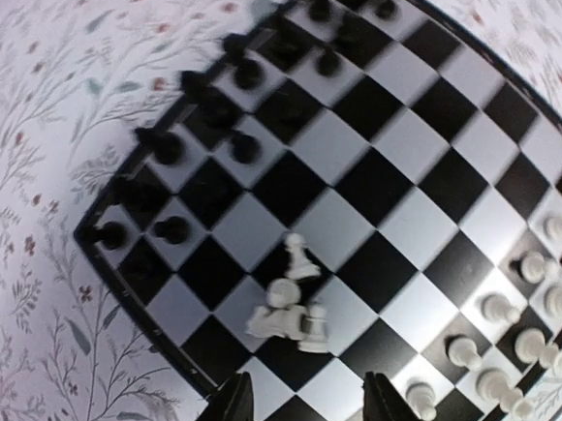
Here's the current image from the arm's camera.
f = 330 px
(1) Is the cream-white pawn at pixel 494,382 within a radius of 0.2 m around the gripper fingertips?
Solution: yes
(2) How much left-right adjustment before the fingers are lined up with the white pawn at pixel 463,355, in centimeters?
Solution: right by 8.0
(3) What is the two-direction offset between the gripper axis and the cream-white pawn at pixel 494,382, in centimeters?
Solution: right by 10.1, down by 5.4
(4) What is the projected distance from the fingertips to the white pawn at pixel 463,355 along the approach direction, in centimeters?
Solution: 4.2
